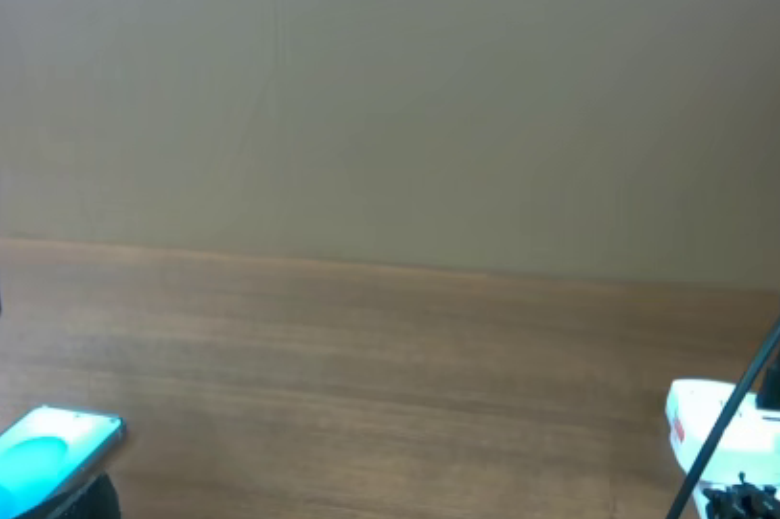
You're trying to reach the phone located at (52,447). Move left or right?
Left

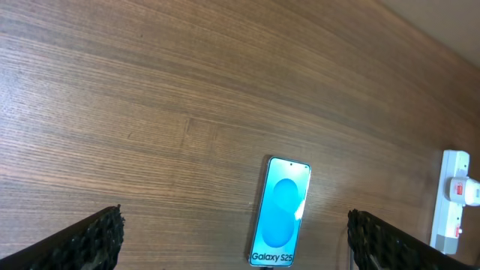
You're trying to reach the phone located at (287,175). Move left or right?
Right

